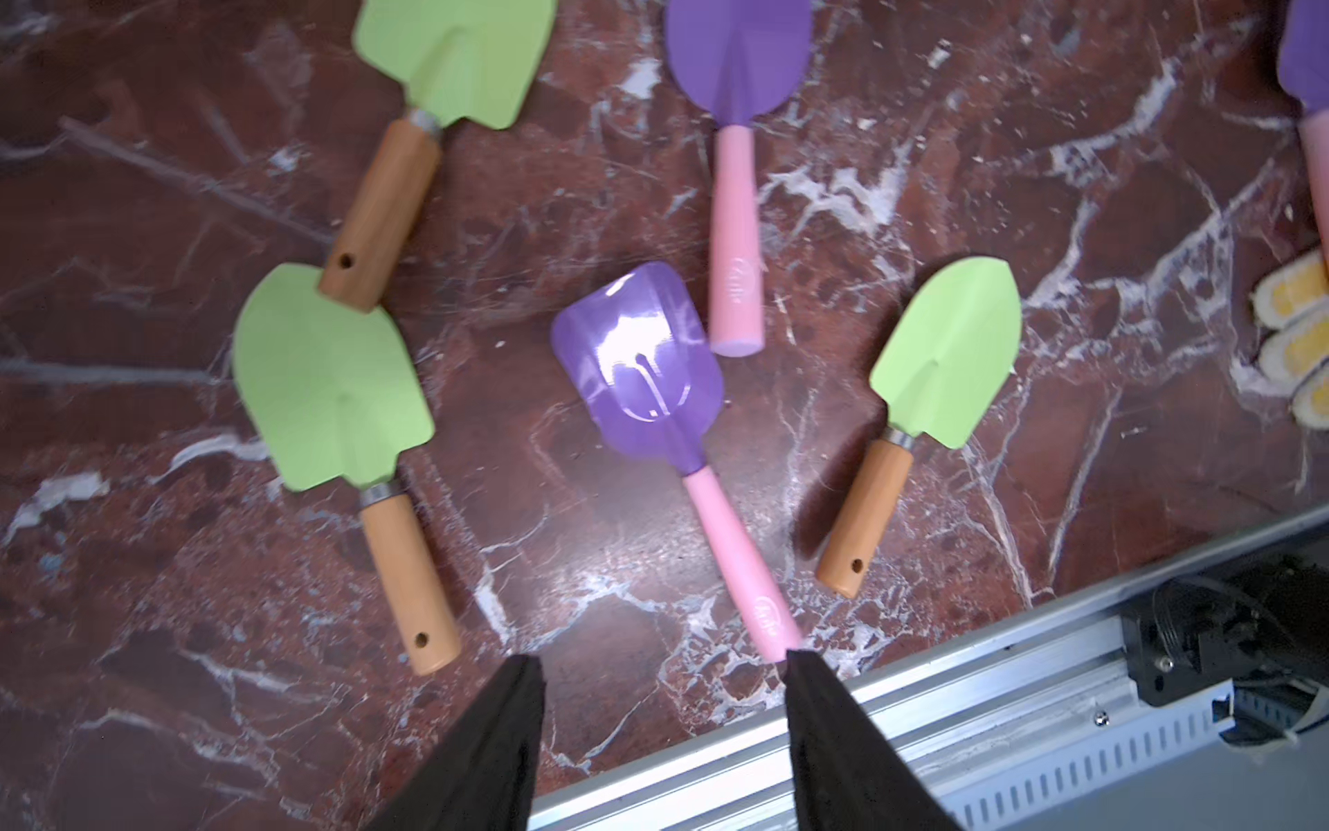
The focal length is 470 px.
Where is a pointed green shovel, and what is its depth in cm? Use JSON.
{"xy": [948, 356], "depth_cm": 26.5}
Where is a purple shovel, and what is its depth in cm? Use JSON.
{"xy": [630, 338], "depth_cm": 23.0}
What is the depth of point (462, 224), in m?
0.231
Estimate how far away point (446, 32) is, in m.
0.217
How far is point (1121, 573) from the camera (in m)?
0.300
